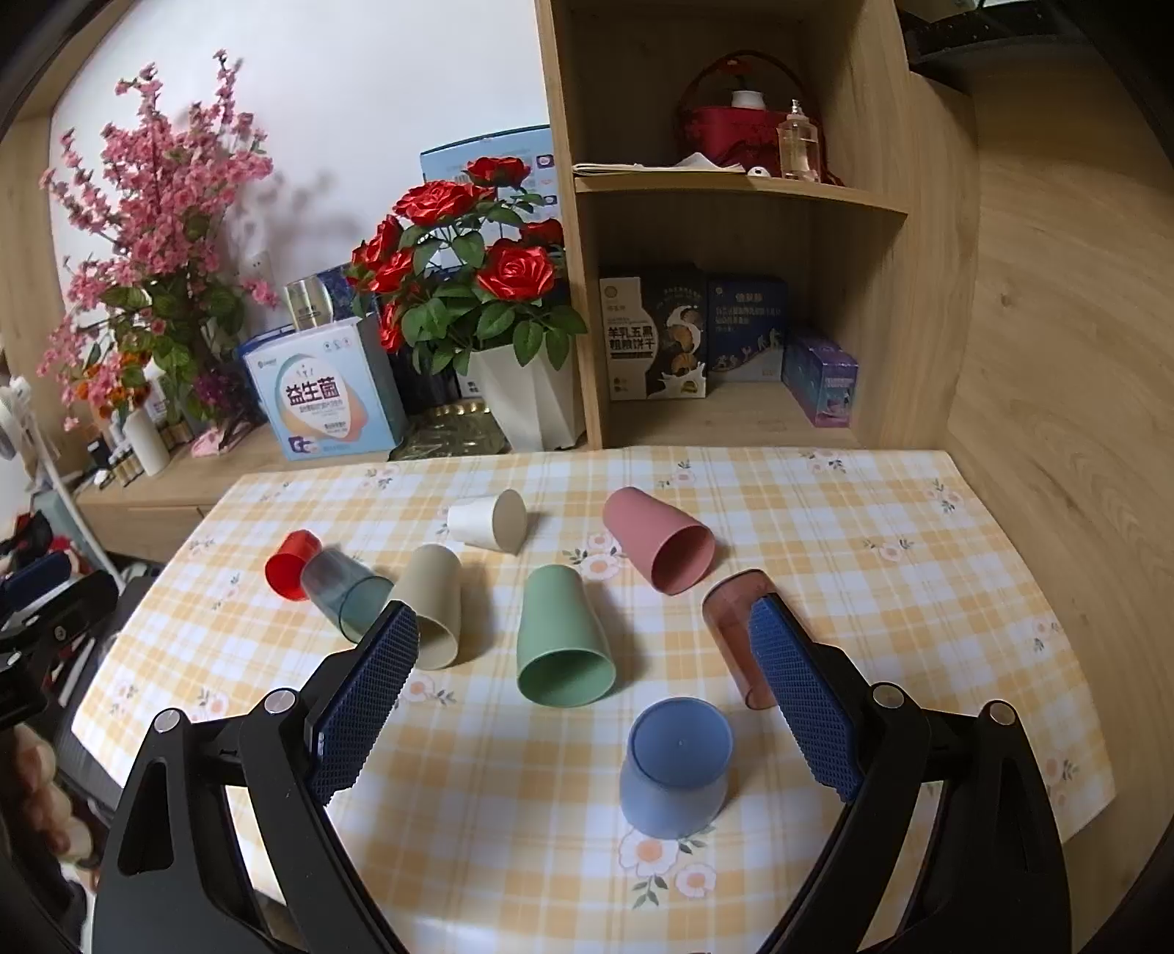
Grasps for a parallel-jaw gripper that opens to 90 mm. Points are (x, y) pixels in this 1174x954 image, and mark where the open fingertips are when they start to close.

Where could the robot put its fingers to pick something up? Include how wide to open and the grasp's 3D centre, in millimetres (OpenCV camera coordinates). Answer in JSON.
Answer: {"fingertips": [[608, 757], [742, 779]], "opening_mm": 76, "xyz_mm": [52, 154, 208]}

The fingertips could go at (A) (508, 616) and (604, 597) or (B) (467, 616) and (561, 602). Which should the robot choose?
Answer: A

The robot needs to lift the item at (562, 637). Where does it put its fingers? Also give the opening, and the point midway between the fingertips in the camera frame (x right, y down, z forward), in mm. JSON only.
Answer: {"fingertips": [[508, 635], [610, 617]], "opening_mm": 81, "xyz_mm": [-16, 109, 345]}

